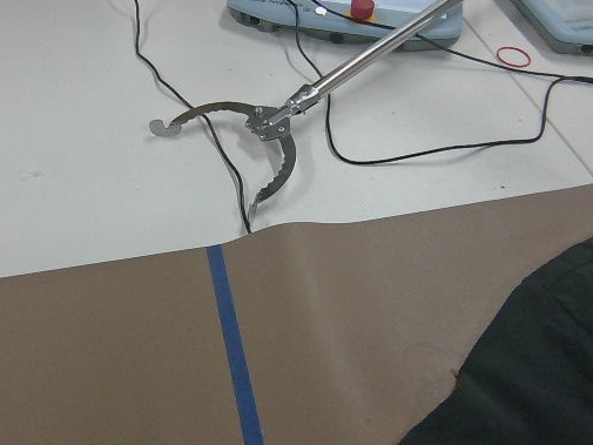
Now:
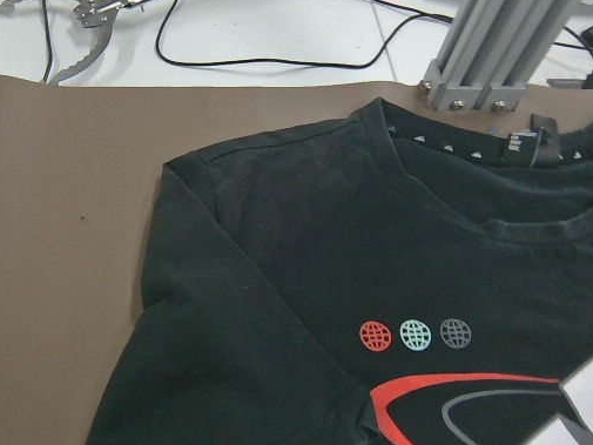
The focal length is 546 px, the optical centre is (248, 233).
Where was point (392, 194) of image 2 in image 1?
out of view
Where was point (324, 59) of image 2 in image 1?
[495, 137]
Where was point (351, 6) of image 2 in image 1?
[492, 79]
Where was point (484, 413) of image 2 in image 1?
out of view
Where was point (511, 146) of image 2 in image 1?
out of view
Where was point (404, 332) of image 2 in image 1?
out of view
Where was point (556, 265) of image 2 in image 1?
out of view
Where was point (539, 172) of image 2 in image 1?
out of view
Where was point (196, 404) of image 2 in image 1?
out of view
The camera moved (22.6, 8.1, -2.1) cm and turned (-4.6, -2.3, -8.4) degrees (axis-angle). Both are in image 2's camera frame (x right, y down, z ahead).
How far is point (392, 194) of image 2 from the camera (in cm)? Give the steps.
Match in image 1: out of view, so can't triangulate
Depth by eye ≈ 35.8 cm
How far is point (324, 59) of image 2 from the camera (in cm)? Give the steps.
Match in image 1: (495, 137)
Lens distortion: small
With the camera's turn undone = (495, 137) rotated by (4.6, 2.3, 8.4) degrees = (541, 129)
Shift in x = 541 - 324 = 217 px
Pixels from centre = 541 - 248 = 293 px
Depth = (focal length × move right - pixels from centre × move ahead) / shift = (546 × 22.6 - 293 × (-2.1)) / 217 = (12339.6 - (-615.3)) / 217 = 12954.9 / 217 = 59.7 cm
